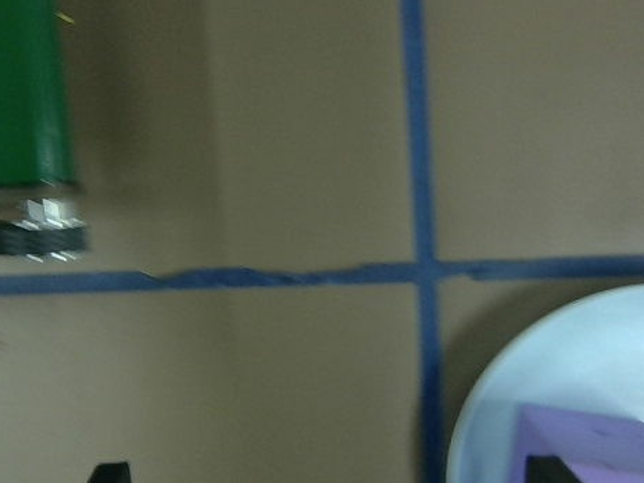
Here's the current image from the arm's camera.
(1) What distance is the point at (269, 428) from the camera at?
A. 31.9 cm
B. 58.3 cm
C. 17.4 cm
Solution: A
(2) Could you tell me how far apart the point at (269, 428) and the point at (374, 308) really are?
A. 8.0 cm
B. 5.0 cm
Solution: A
(3) Could you tell me how far apart the point at (517, 475) and the point at (590, 454) really are?
A. 7.9 cm
B. 4.3 cm
Solution: B
(4) In this image, is the point at (414, 131) over 60 cm away from the camera?
A. No
B. Yes
Solution: A
(5) Given 20 cm, is the point at (517, 475) nearer the camera than that?
A. No
B. Yes
Solution: A
